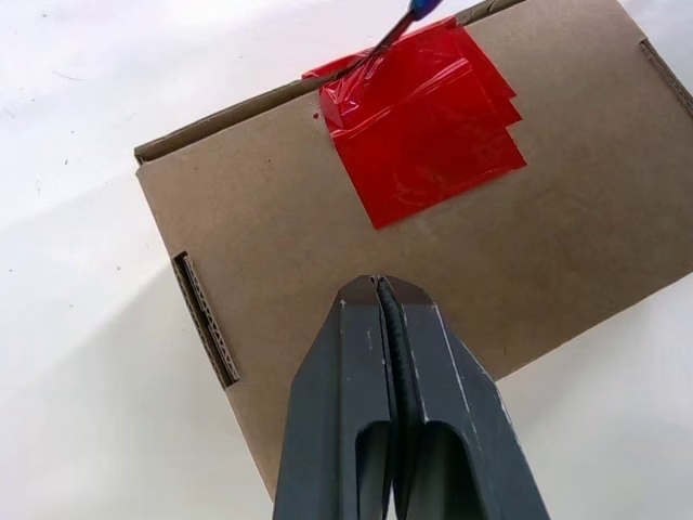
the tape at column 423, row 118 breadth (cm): 5.0
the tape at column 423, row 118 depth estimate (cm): 11.5
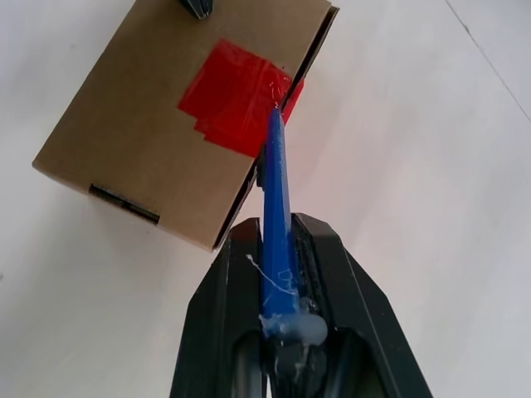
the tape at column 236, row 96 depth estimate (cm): 14.5
